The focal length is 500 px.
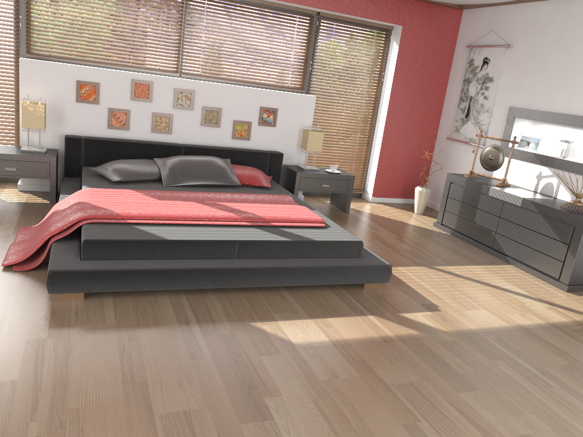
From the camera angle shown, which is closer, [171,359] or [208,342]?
[171,359]

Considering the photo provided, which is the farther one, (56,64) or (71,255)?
(56,64)

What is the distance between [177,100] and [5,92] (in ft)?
5.14

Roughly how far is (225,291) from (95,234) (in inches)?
33.5

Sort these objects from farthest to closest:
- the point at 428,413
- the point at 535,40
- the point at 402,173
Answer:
1. the point at 402,173
2. the point at 535,40
3. the point at 428,413

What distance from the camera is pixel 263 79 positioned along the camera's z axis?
5592mm

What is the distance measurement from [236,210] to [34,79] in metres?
2.39

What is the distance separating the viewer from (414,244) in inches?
187

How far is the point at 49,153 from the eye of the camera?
450cm

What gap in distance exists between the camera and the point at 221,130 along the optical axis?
5.30 meters

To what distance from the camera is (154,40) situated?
505 cm

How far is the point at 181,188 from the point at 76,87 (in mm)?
1441

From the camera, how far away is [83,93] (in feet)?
15.5

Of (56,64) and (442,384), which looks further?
(56,64)

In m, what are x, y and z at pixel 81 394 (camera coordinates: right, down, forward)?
(-0.85, 0.71, 2.04)

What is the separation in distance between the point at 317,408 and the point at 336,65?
4523 millimetres

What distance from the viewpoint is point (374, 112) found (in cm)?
621

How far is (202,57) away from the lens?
17.3 feet

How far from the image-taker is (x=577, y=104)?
4.62 m

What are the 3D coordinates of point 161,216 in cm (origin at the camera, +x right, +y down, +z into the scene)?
(-86, -1, 335)

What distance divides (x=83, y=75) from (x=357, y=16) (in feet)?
9.67

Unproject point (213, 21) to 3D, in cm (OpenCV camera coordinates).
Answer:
(-82, -206, 527)

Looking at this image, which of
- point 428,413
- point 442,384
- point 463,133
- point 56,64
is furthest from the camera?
point 463,133
